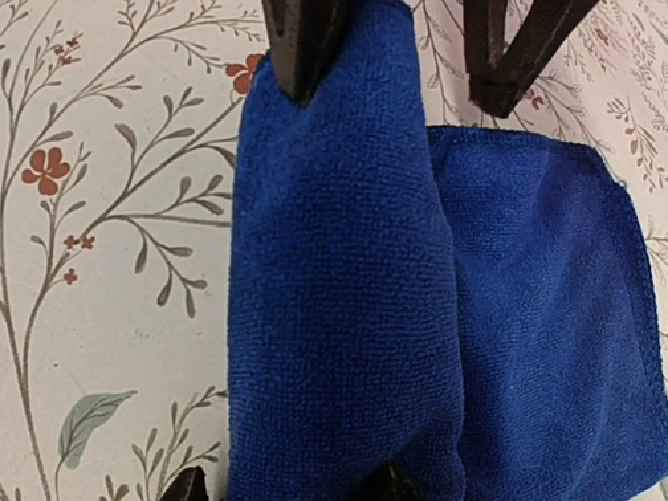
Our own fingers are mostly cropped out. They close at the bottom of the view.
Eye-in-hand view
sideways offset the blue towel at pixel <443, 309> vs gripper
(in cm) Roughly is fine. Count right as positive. 3
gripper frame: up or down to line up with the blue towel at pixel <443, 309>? up
